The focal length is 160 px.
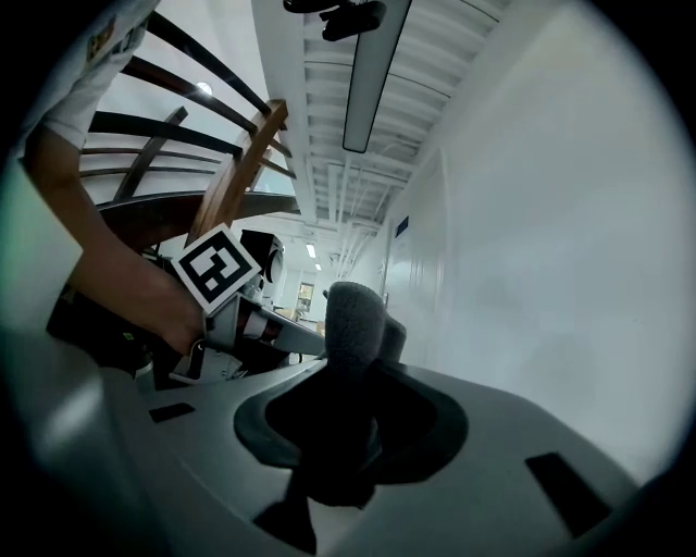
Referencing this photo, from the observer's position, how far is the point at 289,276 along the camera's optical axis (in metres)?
3.847

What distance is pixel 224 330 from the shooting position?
12.6 centimetres

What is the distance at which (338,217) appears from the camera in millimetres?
2608

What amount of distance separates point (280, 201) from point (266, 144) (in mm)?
936

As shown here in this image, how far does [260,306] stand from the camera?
0.506ft

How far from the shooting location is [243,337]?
14.9cm

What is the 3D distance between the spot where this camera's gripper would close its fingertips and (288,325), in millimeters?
87

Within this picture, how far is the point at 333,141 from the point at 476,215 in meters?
1.699

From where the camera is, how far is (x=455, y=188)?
0.757 meters

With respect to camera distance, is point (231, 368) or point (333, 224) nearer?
point (231, 368)

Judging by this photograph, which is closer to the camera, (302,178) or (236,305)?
(236,305)

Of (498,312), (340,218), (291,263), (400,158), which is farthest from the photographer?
(291,263)

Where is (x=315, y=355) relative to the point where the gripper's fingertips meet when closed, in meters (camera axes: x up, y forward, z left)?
(-0.038, 0.076, 0.034)

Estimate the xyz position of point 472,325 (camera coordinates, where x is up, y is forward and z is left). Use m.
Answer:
(-0.180, 0.532, -0.469)

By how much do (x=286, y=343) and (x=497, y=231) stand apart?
732 millimetres

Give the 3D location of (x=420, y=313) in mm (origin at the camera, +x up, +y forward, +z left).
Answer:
(-212, 945, -426)

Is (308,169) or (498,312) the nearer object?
(498,312)

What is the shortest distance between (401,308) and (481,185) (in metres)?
0.953

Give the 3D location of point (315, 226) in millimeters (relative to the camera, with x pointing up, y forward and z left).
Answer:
(1038, 3127, 686)

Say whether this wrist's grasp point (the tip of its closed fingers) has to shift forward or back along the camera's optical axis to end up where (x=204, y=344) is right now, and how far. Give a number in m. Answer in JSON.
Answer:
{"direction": "forward", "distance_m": 0.020}

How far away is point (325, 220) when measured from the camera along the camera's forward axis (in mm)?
2931

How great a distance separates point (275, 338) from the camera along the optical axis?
160 millimetres

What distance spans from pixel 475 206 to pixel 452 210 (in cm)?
17.6

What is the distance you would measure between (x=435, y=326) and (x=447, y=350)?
15.3 cm

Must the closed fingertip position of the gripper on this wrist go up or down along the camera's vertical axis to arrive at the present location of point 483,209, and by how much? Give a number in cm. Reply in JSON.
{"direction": "up", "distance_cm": 34.8}

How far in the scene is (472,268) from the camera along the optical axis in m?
0.590

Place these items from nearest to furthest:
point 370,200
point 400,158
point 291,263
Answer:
point 400,158, point 370,200, point 291,263
